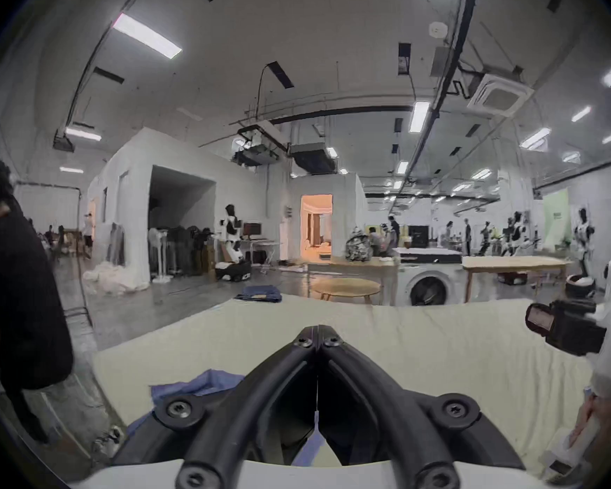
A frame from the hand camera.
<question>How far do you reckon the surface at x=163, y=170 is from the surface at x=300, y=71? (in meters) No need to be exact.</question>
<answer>My estimate is 4.2 metres.</answer>
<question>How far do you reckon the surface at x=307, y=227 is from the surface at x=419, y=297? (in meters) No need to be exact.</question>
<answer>My estimate is 6.2 metres.</answer>
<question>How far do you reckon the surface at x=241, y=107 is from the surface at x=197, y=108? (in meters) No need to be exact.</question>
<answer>My estimate is 1.6 metres.</answer>
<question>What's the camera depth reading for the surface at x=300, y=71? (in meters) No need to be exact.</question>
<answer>Around 3.9 metres.</answer>
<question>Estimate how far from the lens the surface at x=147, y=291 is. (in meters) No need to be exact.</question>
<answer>The depth is 2.9 metres.</answer>
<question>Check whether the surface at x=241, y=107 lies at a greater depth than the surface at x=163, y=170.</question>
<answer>Yes</answer>
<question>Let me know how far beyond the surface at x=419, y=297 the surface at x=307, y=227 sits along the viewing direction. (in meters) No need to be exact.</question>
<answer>About 6.0 metres further away.</answer>
